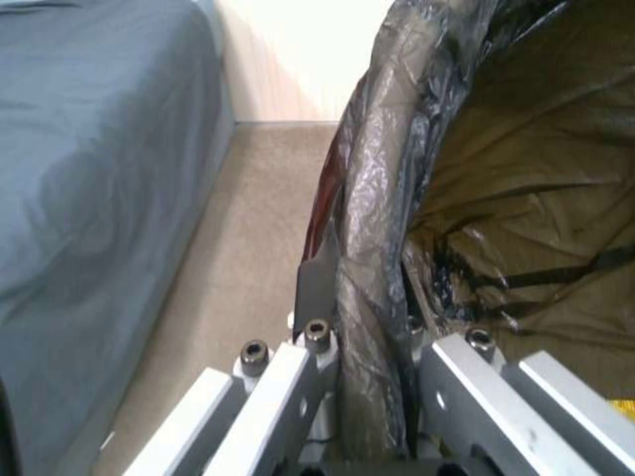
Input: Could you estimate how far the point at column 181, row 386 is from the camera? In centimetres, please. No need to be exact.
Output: 56 cm
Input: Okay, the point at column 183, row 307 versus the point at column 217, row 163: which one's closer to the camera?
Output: the point at column 183, row 307
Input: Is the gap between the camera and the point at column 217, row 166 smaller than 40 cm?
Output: no
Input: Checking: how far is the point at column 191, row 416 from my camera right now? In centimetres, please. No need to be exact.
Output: 8 cm
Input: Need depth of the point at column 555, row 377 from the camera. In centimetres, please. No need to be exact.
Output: 8 cm
